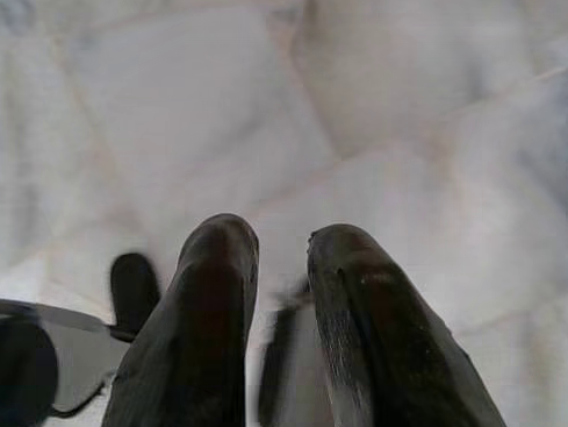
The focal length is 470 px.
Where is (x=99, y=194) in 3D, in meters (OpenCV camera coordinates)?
(-0.267, -0.027, 0.657)

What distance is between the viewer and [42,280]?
65.6 centimetres

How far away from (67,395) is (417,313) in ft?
1.159

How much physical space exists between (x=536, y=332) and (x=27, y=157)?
0.755m

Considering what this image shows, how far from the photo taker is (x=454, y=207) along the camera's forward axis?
65.2 cm

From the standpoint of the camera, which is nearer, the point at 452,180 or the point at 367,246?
the point at 367,246

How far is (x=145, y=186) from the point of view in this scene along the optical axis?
0.656m

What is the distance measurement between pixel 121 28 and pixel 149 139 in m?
0.168

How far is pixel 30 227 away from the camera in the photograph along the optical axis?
2.161 feet

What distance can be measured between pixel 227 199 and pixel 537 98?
1.464 ft

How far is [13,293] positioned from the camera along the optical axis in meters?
0.655

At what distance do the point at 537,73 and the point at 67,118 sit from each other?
2.170 ft

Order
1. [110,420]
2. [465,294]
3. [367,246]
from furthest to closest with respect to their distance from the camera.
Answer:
[465,294] → [367,246] → [110,420]

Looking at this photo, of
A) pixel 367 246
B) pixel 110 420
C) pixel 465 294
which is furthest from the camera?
pixel 465 294

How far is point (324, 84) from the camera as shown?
65.6 cm

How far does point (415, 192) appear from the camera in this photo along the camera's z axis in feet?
2.139

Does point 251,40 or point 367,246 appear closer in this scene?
point 367,246

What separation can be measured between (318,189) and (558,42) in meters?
0.384

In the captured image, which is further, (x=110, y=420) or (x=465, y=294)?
(x=465, y=294)

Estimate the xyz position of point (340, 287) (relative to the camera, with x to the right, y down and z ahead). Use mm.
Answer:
(8, 11, 73)

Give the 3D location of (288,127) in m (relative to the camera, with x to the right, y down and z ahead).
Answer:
(0.004, -0.120, 0.655)

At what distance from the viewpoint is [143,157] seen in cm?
65.7

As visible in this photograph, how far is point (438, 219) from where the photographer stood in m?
0.652
